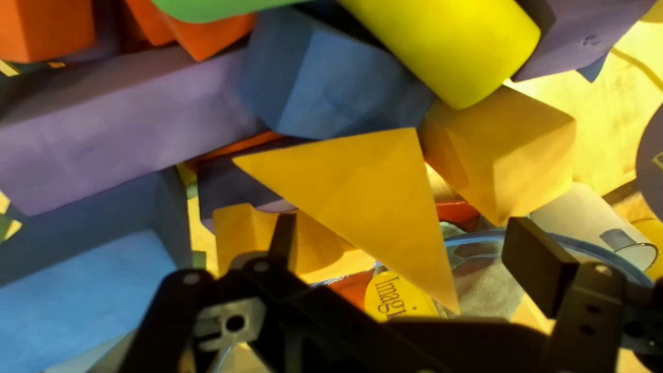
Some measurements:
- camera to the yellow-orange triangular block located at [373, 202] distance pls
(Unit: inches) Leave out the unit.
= 5.5
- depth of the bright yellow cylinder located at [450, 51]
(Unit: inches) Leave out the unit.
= 4.8
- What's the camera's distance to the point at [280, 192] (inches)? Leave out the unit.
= 5.5
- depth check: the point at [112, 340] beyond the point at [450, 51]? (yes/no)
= yes
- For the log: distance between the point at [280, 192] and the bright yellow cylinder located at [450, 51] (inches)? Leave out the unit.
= 2.9
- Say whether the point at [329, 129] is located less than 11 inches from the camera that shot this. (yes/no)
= yes
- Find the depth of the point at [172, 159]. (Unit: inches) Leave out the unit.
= 6.4
